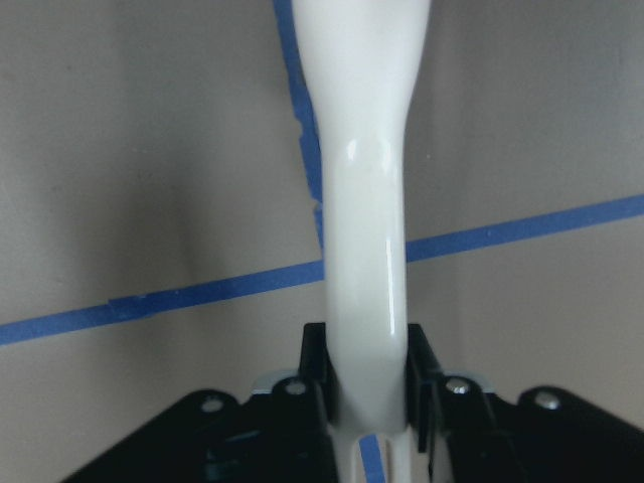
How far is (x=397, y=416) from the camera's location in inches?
5.33

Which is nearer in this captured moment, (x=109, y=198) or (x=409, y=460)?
(x=409, y=460)

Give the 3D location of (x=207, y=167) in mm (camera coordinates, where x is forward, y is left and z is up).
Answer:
(196, 51, 30)

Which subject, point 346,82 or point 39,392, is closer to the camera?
point 346,82

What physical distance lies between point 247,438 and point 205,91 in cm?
13.8

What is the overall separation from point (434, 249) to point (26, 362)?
0.637ft

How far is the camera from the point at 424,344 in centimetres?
14.0

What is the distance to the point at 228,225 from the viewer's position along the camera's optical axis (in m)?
0.204

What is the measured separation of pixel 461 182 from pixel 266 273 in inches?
3.74

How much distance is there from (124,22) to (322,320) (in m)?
0.147

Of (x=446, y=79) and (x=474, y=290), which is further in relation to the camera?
(x=474, y=290)

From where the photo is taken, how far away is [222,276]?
211mm

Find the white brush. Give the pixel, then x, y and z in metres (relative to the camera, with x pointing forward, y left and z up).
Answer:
(366, 201), at (0.134, -0.010, 0.011)

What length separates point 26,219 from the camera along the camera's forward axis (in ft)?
0.645

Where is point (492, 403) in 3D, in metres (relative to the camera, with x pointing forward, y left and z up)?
(0.108, -0.037, -0.038)

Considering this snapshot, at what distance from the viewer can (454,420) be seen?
98mm

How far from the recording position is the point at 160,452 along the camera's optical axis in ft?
0.297

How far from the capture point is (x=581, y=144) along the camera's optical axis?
0.205 meters
